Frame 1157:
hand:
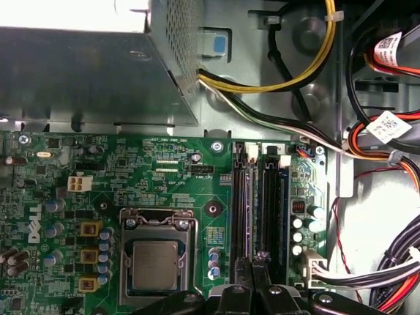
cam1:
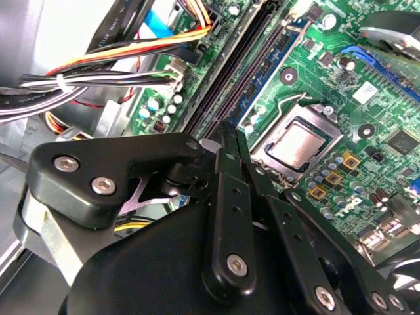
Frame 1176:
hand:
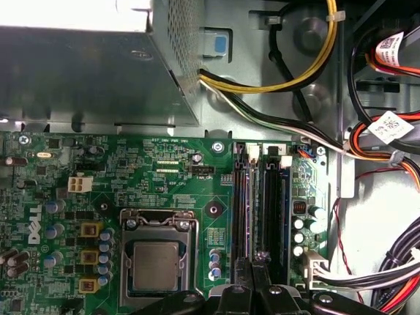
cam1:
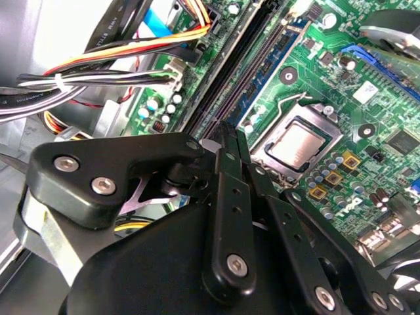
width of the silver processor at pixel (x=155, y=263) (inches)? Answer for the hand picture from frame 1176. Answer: 1.2 inches
